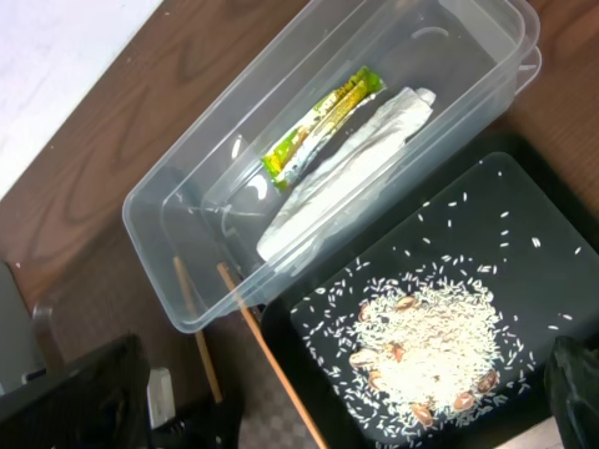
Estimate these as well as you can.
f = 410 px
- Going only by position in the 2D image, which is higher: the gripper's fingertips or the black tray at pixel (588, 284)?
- the black tray at pixel (588, 284)
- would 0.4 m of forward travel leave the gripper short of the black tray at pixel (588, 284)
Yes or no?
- no
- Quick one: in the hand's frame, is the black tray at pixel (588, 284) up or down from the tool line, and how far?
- down by 0.096 m
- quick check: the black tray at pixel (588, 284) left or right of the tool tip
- right
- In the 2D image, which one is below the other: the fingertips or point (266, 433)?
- point (266, 433)
